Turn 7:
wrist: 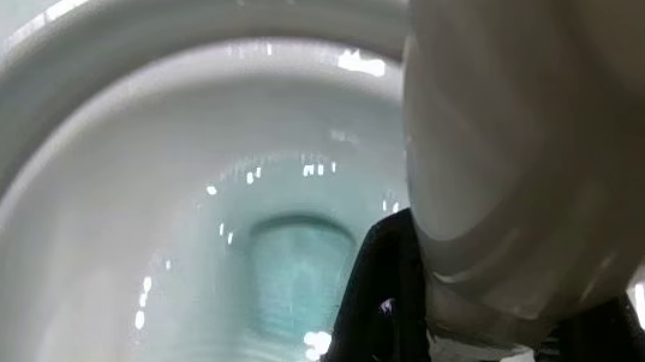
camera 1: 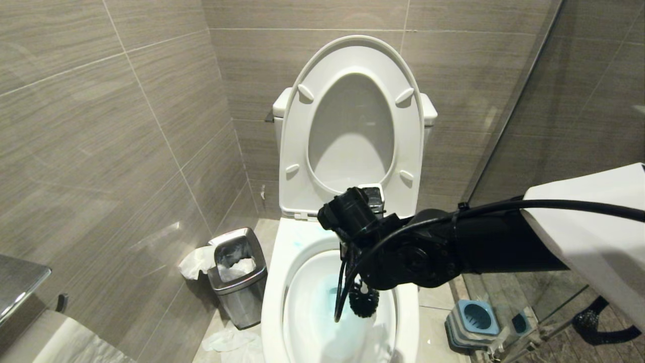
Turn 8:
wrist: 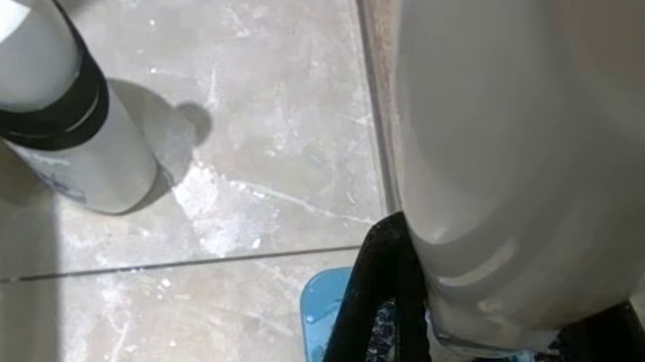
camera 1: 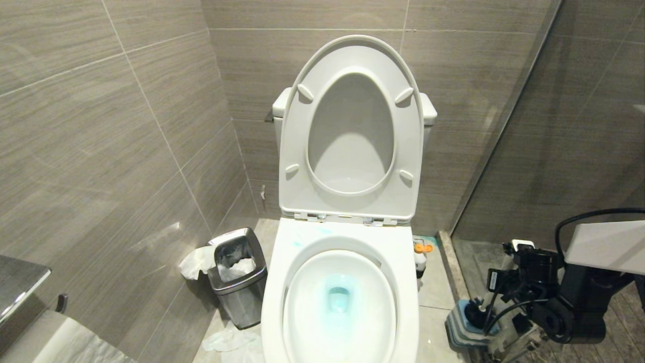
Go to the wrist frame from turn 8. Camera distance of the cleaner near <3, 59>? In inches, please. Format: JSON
{"estimate_in": 12.9}

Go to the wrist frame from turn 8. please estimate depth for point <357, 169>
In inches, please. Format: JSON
{"estimate_in": 21.0}

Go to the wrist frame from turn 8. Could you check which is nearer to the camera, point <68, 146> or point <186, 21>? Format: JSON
{"estimate": "point <68, 146>"}

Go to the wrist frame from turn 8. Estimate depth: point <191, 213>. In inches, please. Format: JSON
{"estimate_in": 20.8}

